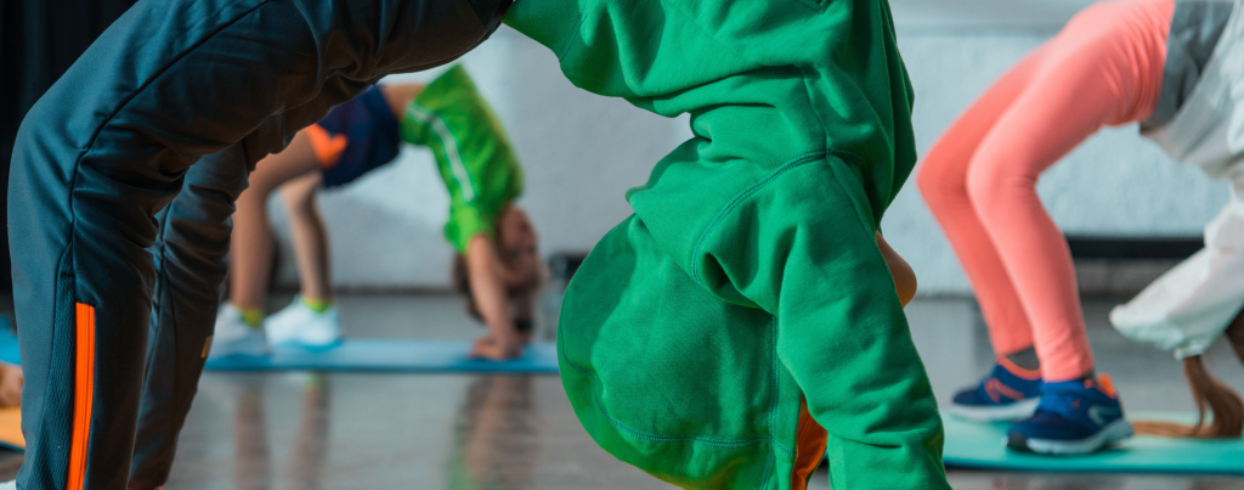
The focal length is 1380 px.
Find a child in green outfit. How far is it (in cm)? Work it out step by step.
Location: (358, 153)
Edges: (231, 268), (520, 173)
Apparent span = √((520 − 231)² + (268 − 173)²) = 304 px
Actual span ≈ 77.3 cm
Depth = focal length × actual span ÷ apparent span = 1380 × 77.3 ÷ 304 = 350.9 cm
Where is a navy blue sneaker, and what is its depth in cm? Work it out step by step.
Location: (1073, 420)
Edges: (1006, 438), (1123, 405)
Apparent span = √((1123 − 1006)² + (438 − 405)²) = 122 px
Actual span ≈ 21.3 cm
Depth = focal length × actual span ÷ apparent span = 1380 × 21.3 ÷ 122 = 240.9 cm
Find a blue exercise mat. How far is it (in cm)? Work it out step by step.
Location: (391, 359)
Edges: (207, 364), (555, 359)
Apparent span = √((555 − 207)² + (364 − 359)²) = 348 px
Actual span ≈ 84.7 cm
Depth = focal length × actual span ÷ apparent span = 1380 × 84.7 ÷ 348 = 335.9 cm
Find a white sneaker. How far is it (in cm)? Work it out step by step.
Location: (304, 326)
Edges: (264, 325), (340, 327)
Apparent span = √((340 − 264)² + (327 − 325)²) = 76 px
Actual span ≈ 19.9 cm
Depth = focal length × actual span ÷ apparent span = 1380 × 19.9 ÷ 76 = 361.3 cm
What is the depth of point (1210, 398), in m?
2.55
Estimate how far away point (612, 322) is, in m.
1.76
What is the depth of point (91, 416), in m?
1.60
